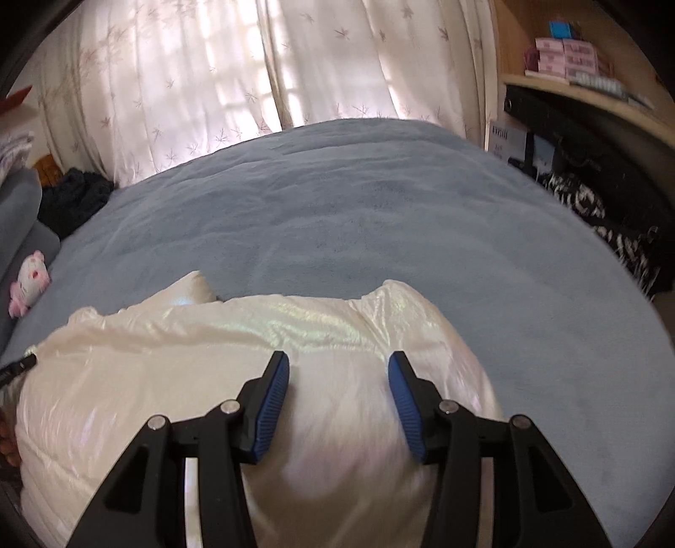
Input: The point at (257, 441) nearer to the lens than the point at (270, 248)?
Output: yes
Input: The point at (321, 288) nearer to the lens than the point at (371, 232)?
Output: yes
Input: Looking at this photo, what's the depth of the point at (455, 256) in m? Answer in a sentence.
Output: Seen from the camera, the point at (455, 256) lies at a depth of 0.255 m.
Input: The point at (378, 254) — depth in m? Answer in a sentence.
Output: The point at (378, 254) has a depth from the camera of 0.277 m.
Input: Give the 3D distance separating the point at (270, 248) and the point at (378, 254). [m] Answer in a sentence.
Output: Measured in 3D, the distance from the point at (270, 248) to the point at (378, 254) is 0.135 m.
